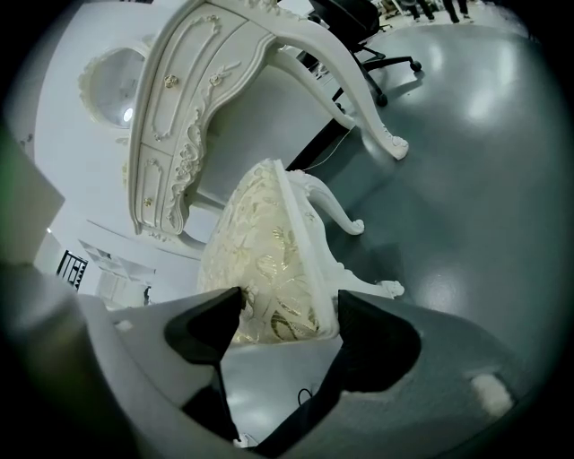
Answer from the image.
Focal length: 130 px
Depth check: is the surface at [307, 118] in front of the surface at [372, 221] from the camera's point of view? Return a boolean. false
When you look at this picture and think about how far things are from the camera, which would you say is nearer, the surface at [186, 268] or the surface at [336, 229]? surface at [336, 229]
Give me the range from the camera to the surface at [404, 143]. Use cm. 34.8
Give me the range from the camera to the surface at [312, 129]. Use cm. 67.2
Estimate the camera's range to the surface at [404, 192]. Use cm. 36.1
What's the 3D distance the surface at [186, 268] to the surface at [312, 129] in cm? 188.6
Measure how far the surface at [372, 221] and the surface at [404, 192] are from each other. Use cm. 15.0
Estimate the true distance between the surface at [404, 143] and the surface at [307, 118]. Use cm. 50.0
